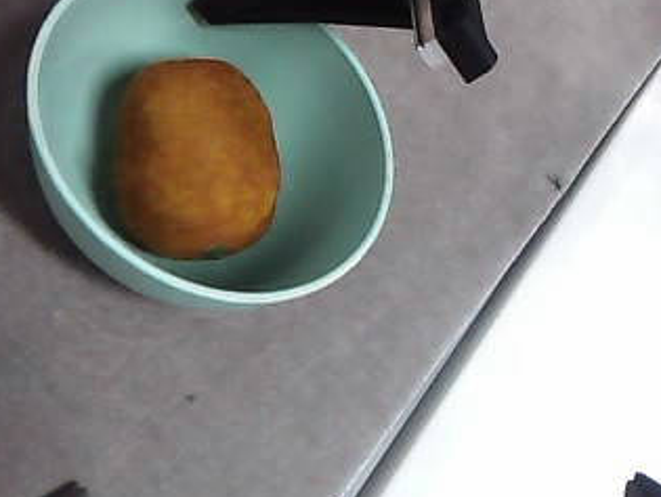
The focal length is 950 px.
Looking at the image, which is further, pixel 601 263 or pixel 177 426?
pixel 601 263

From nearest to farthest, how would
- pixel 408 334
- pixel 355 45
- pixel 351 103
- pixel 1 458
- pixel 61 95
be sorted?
pixel 1 458
pixel 61 95
pixel 351 103
pixel 408 334
pixel 355 45

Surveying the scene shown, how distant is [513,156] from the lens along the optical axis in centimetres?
43.3

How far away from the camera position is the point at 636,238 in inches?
17.83

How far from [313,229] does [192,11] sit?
85 millimetres

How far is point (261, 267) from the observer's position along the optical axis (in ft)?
1.085

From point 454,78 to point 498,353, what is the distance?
5.04 inches

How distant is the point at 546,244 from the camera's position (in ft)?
1.396

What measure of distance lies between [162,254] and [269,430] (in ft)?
0.240

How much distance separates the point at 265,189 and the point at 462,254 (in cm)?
11.9

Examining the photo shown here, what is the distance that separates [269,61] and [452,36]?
79 millimetres

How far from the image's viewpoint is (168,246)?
30.5cm

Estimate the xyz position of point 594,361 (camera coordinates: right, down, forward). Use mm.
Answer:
(116, 50, 414)

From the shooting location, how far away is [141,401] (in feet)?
1.034

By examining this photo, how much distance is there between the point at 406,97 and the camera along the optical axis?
415mm

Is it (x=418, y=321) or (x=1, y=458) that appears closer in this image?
(x=1, y=458)

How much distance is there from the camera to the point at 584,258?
1.416ft

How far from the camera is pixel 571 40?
1.573ft

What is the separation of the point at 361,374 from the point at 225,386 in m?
0.055

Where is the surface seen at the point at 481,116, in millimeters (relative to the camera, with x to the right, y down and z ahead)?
(69, -60, 432)

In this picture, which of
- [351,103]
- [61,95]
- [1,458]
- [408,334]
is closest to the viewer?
[1,458]

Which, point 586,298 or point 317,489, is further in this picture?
point 586,298

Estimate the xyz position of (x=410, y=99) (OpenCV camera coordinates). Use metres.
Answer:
(0.035, -0.065, 0.416)
